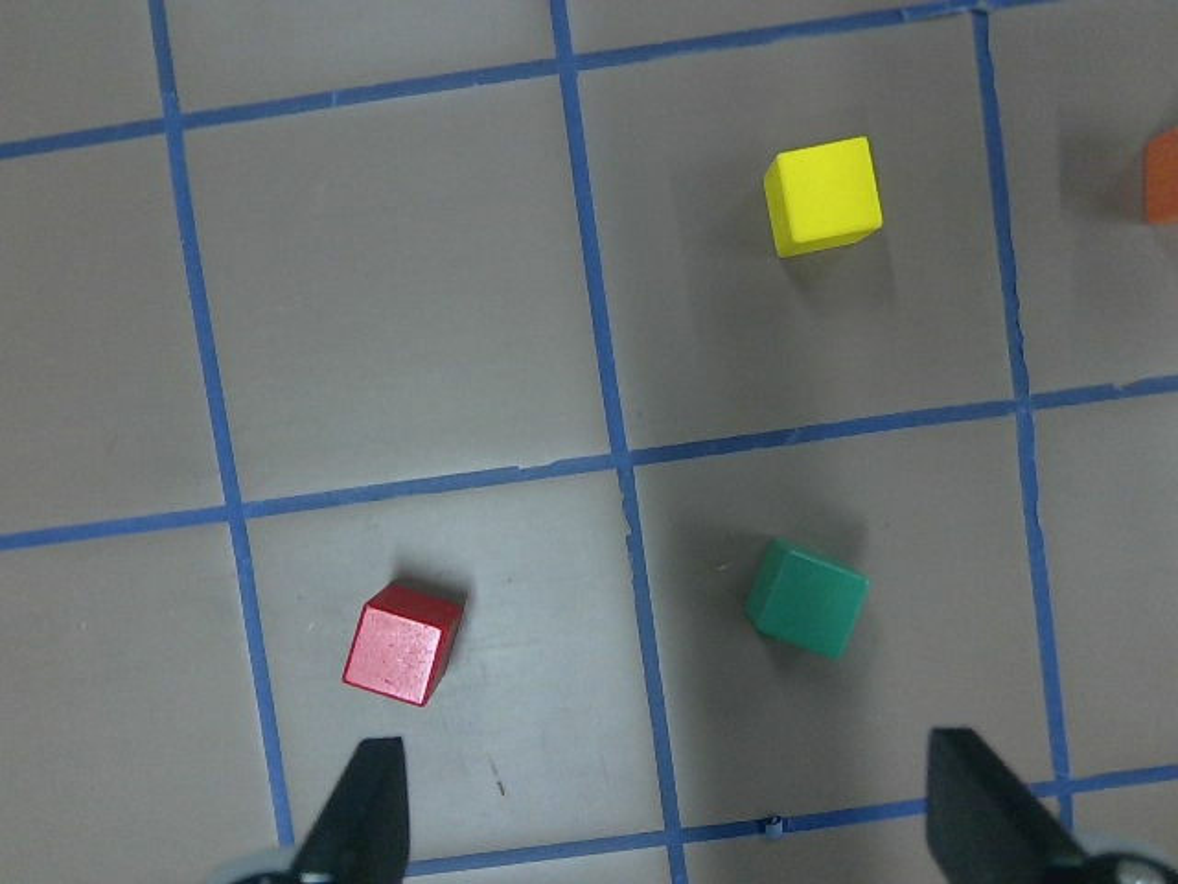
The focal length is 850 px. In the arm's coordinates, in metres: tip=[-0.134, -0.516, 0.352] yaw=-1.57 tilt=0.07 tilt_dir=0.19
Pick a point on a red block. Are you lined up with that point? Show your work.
Red block: at (407, 627)
Going straight down, the gripper lands at: (626, 511)
Gap right in the image ≈ -0.124 m
Gap up in the image ≈ -0.056 m
Image right, in the arm's axes = (cos(yaw), sin(yaw)) = (cos(-1.57), sin(-1.57)) = (0.001, -1.000)
Image up, in the arm's axes = (-sin(yaw), cos(yaw)) = (1.000, 0.001)
Move = gap right × image right + gap up × image up = -0.124 × (0.001, -1.000) + (-0.056) × (1.000, 0.001) = (-0.056, 0.124) m
New position = tip + move = (-0.134, -0.516) + (-0.056, 0.124) = (-0.190, -0.392) m
Length of the move = √((-0.056)² + 0.124²) = 0.136 m
Lined up (within 0.02 m)? 0.136 ≥ 0.02, so no
